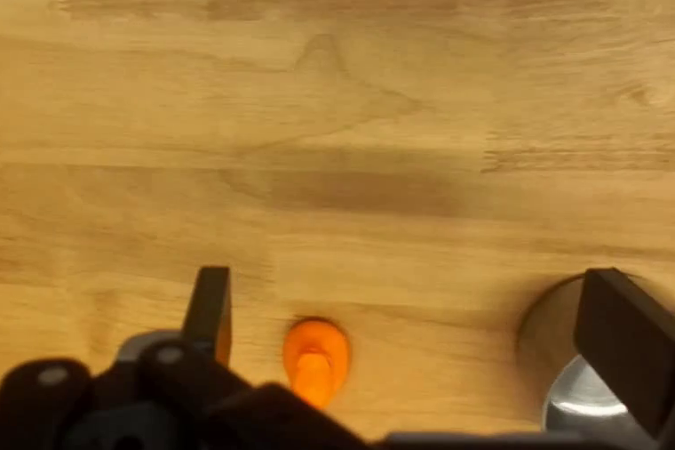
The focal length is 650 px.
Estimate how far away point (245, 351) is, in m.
0.39
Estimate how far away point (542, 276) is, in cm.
35.0
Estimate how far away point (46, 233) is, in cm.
38.1
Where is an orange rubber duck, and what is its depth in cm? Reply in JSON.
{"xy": [317, 349], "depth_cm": 34.9}
